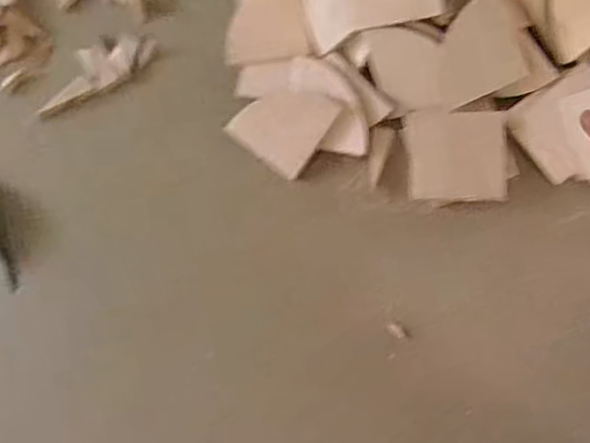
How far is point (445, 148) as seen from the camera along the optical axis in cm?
63.1

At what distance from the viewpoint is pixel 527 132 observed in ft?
2.02

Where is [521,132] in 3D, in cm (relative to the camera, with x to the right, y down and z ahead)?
(25.2, -9.9, 61.5)

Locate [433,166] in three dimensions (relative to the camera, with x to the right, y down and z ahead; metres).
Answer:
(0.155, -0.060, 0.630)

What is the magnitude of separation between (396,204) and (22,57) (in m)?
0.48

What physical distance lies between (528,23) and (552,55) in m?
0.04

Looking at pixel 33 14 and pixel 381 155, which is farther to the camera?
pixel 33 14

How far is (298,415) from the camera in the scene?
2.070 feet

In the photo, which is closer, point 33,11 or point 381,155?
point 381,155

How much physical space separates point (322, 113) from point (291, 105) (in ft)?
0.12

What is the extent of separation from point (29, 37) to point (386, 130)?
448 millimetres

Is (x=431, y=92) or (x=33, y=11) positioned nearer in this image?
(x=431, y=92)

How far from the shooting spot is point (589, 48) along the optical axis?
1.977 feet

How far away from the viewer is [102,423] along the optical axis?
2.219 feet

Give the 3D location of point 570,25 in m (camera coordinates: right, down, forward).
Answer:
(0.303, -0.217, 0.602)

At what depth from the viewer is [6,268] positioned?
74.7cm

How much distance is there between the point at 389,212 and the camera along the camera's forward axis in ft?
2.10

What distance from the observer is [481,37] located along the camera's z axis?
24.07 inches

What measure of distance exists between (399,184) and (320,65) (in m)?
0.16

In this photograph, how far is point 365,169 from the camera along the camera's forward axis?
0.66m

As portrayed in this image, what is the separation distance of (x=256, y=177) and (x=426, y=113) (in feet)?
0.66
